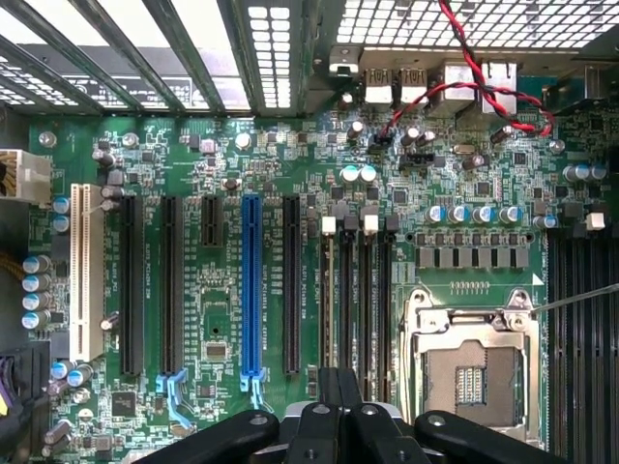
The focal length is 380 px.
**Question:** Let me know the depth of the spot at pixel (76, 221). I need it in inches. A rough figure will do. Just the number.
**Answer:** 7

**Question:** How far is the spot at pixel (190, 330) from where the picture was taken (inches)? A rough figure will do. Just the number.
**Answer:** 8

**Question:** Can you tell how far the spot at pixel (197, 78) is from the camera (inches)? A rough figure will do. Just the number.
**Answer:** 6

